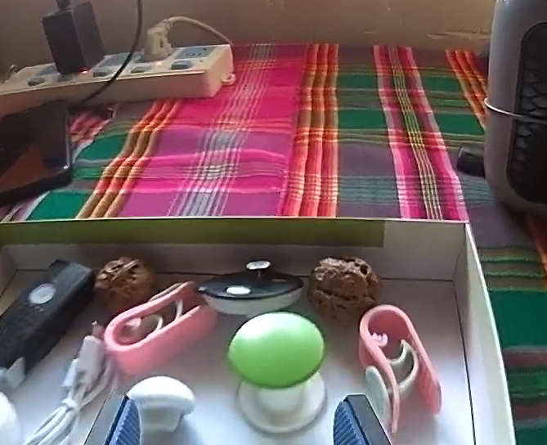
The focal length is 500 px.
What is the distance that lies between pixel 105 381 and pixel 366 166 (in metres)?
0.21

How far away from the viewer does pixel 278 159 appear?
13.06 inches

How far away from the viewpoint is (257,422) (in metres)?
0.18

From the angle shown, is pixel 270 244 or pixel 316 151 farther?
pixel 316 151

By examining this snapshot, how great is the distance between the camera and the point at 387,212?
282 millimetres

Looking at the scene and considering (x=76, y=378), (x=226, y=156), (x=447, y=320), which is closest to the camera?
(x=76, y=378)

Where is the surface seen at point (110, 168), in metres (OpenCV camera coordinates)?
(-0.114, -0.040, 0.343)

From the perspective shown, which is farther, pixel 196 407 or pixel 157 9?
pixel 157 9

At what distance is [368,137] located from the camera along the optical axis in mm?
352

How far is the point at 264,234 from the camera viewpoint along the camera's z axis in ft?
0.75

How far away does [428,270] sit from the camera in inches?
9.03

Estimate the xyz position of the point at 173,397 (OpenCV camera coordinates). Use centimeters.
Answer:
(-3.5, 6.2, 16.8)

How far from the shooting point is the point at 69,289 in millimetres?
217

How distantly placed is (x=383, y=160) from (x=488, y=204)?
3.03 inches

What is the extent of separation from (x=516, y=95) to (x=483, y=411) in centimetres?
15.7

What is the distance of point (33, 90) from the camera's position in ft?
1.50

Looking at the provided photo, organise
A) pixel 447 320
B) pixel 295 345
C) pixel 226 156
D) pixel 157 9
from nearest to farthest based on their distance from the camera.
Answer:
pixel 295 345 → pixel 447 320 → pixel 226 156 → pixel 157 9

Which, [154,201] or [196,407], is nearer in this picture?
[196,407]

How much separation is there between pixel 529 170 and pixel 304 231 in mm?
131

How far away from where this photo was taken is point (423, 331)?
20.9cm

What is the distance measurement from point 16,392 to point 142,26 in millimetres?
497

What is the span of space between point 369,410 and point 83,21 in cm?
47.0

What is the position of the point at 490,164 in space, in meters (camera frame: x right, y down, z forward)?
(0.124, -0.036, 0.269)
